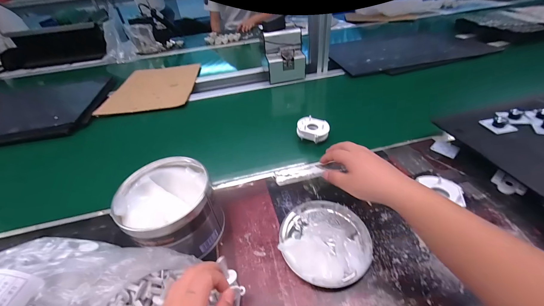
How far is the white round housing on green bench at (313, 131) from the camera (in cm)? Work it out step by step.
Opposite edges: (296, 129), (330, 129)
Actual size: about 7.7 cm
Apparent size = 330 - 296 = 34 px
Focal length: about 230 px
Distance from the camera = focal length * actual size / apparent size = 230 * 7.7 / 34 = 52.1 cm
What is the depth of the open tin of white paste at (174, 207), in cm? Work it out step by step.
Opposite edges: (109, 214), (224, 214)
Actual size: about 17.2 cm
Apparent size = 224 - 109 = 115 px
Distance from the camera = focal length * actual size / apparent size = 230 * 17.2 / 115 = 34.4 cm
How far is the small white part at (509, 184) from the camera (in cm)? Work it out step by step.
Opposite edges: (494, 174), (523, 194)
Actual size: about 6.2 cm
Apparent size = sqrt((523 - 494)^2 + (194 - 174)^2) = 35 px
Distance from the camera = focal length * actual size / apparent size = 230 * 6.2 / 35 = 40.7 cm
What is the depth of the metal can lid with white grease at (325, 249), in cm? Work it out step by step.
Opposite edges: (277, 244), (373, 244)
Actual size: about 14.0 cm
Apparent size = 373 - 277 = 96 px
Distance from the camera = focal length * actual size / apparent size = 230 * 14.0 / 96 = 33.5 cm
